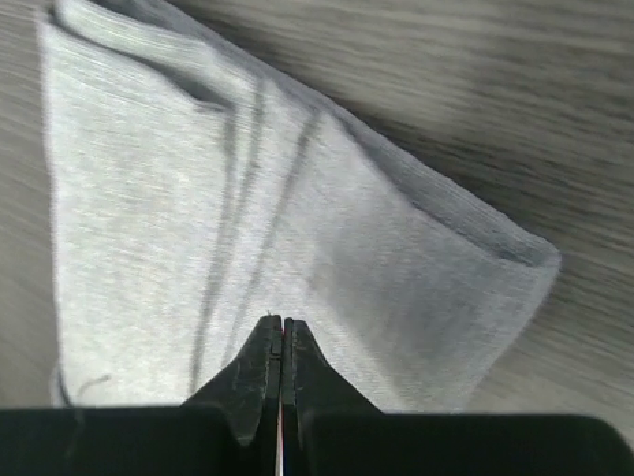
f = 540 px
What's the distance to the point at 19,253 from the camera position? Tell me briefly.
280 mm.
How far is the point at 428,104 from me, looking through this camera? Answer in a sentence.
The camera is 132 mm from the point at 428,104.
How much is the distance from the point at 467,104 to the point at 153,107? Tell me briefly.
Around 86 mm, point to point.
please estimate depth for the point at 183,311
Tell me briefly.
Maybe 197 mm.
